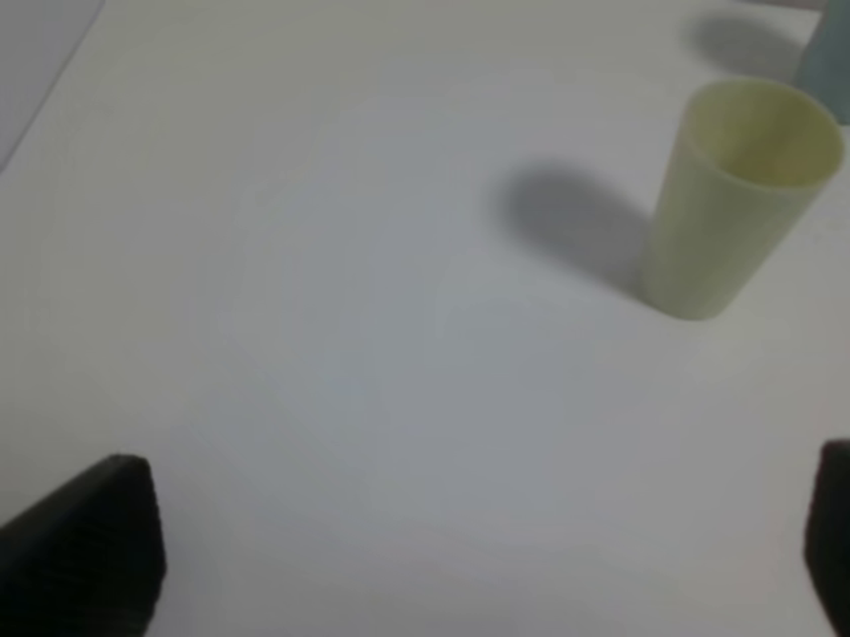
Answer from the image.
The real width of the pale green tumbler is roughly 2.3 inches.
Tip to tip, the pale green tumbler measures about 4.5 inches.
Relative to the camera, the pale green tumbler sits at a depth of 12.1 inches.
